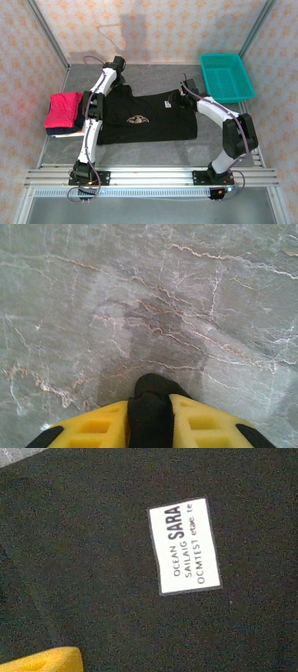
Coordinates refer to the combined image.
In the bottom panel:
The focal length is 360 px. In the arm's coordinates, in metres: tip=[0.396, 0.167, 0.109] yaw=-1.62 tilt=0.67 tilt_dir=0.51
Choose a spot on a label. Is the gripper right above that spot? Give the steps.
Label: pixel (184, 547)
Spot straight below the gripper: (265, 617)
Offset right in the picture ≈ -0.042 m
Offset up in the picture ≈ 0.034 m
Picture right, in the arm's axes = (cos(yaw), sin(yaw)) = (cos(-1.62), sin(-1.62)) = (-0.049, -0.999)
Picture up, in the arm's axes = (-sin(yaw), cos(yaw)) = (0.999, -0.049)
Move = offset right * picture right + offset up * picture up = -0.042 * (-0.049, -0.999) + 0.034 * (0.999, -0.049) = (0.036, 0.040) m
Goal = tip + move = (0.396, 0.167) + (0.036, 0.040) = (0.432, 0.207) m
Length of the move = sqrt(0.036^2 + 0.040^2) = 0.054 m
Lined up (within 0.02 m)? 0.054 >= 0.02, so no
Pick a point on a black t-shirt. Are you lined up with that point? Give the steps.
Black t-shirt: pixel (281, 494)
Spot straight below the gripper: (265, 617)
Offset right in the picture ≈ 0.010 m
Offset up in the picture ≈ 0.060 m
Picture right, in the arm's axes = (cos(yaw), sin(yaw)) = (cos(-1.62), sin(-1.62)) = (-0.049, -0.999)
Picture up, in the arm's axes = (-sin(yaw), cos(yaw)) = (0.999, -0.049)
Move = offset right * picture right + offset up * picture up = 0.010 * (-0.049, -0.999) + 0.060 * (0.999, -0.049) = (0.059, -0.013) m
Goal = tip + move = (0.396, 0.167) + (0.059, -0.013) = (0.455, 0.154) m
Length of the move = sqrt(0.059^2 + (-0.013)^2) = 0.060 m
Lined up (within 0.02 m)? 0.060 >= 0.02, so no
